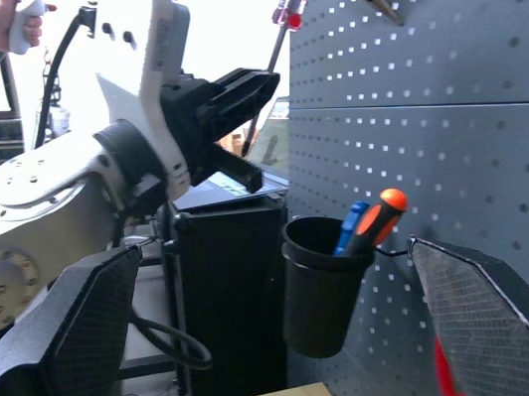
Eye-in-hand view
[INFO] the pegboard at (457, 128) camera range (cm): 30.2
[INFO] the screwdriver at (378, 222) camera range (cm): 34.6
[INFO] the screwdriver at (378, 222)_width (cm): 2.8
[INFO] the pegboard at (457, 128) → the screwdriver at (378, 222) length (cm): 9.8
